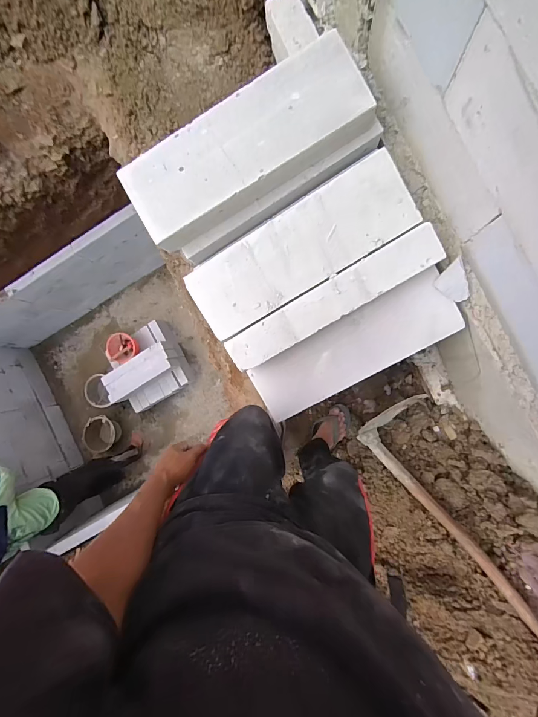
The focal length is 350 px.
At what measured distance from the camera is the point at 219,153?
77.5 cm

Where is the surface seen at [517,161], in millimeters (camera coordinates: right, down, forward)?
(419, -331, 584)

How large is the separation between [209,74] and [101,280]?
167.6cm

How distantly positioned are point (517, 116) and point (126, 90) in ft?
4.453

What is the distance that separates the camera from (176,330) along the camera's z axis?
276.9 centimetres

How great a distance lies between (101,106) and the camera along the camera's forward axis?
4.647ft

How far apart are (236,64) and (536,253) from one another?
1113 mm

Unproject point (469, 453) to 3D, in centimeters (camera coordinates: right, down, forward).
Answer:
(63.5, 30.1, 109.6)

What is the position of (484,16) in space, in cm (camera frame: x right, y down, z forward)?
(32.0, -50.9, 51.5)

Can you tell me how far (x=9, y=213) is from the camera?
1751 millimetres

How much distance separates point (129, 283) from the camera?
8.691ft

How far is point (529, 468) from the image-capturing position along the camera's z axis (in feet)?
3.167

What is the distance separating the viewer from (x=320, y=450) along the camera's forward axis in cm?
108.5

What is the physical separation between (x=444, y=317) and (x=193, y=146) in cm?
73.2

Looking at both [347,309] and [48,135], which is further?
[48,135]

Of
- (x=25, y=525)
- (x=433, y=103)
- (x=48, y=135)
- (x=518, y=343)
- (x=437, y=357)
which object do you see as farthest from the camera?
(x=25, y=525)

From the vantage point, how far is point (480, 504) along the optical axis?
1.012 m

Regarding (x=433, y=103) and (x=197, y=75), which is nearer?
(x=433, y=103)

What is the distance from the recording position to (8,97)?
144.0 centimetres

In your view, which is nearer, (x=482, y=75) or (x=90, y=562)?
(x=90, y=562)

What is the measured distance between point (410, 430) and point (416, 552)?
1.211 ft

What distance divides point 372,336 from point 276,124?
0.556m

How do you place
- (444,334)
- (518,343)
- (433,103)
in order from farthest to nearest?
1. (444,334)
2. (518,343)
3. (433,103)
